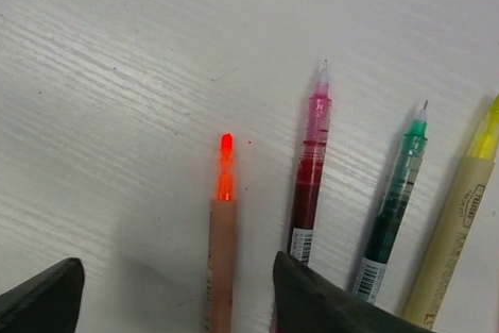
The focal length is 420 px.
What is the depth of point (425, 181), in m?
0.168
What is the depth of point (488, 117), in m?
0.161
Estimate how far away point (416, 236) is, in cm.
17.1
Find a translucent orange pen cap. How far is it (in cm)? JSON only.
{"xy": [226, 181], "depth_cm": 16.9}
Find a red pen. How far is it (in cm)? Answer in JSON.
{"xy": [309, 173], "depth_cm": 16.2}
